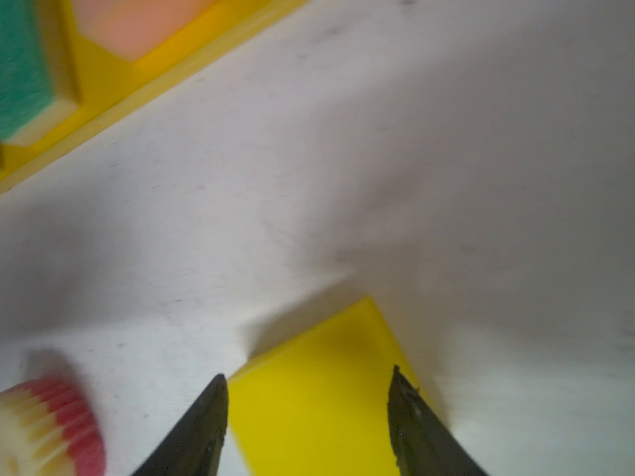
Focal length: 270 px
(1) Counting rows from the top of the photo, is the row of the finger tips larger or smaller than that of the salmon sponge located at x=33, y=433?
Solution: The row number is smaller for the finger tips.
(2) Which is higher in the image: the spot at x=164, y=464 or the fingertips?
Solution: The fingertips are higher in the image.
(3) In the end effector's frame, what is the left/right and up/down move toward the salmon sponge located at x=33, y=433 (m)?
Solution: Go 0.185m left and 0.107m down.
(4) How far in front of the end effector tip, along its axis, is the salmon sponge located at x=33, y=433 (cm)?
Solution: I'd say 4.5cm.
